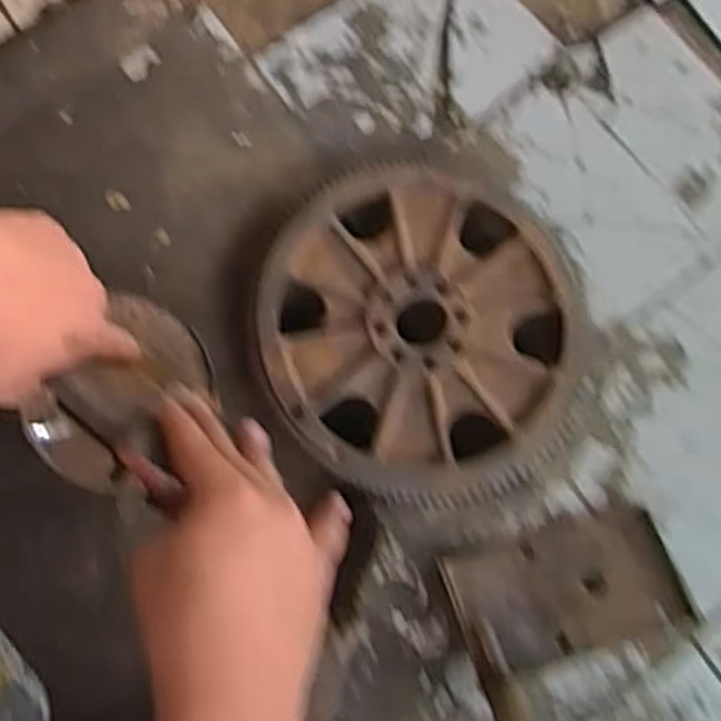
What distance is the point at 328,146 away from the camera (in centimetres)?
83.1

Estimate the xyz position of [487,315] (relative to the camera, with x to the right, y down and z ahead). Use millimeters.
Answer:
(113, -45, 790)

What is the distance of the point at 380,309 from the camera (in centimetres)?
78.2

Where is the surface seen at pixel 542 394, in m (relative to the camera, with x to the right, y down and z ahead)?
(0.158, 0.027, 0.787)

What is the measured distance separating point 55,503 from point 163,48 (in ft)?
1.552

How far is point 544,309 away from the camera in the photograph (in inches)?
31.23

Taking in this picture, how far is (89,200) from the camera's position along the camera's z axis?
78.9 centimetres

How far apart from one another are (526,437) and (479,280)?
0.146 m

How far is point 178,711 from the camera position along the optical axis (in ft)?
1.073

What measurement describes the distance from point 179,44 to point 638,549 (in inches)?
25.67

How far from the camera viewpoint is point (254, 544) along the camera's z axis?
0.359 m

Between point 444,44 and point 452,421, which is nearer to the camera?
point 452,421

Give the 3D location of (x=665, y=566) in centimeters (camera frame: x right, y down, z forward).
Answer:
(25.7, 17.3, 80.3)

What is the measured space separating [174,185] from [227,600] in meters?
0.551

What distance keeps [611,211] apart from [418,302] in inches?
8.92

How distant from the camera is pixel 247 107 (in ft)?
2.706

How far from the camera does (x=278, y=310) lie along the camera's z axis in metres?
0.774

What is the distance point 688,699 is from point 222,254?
1.844 ft

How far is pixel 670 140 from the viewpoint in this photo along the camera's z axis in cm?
87.4

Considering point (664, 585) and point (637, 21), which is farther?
point (637, 21)
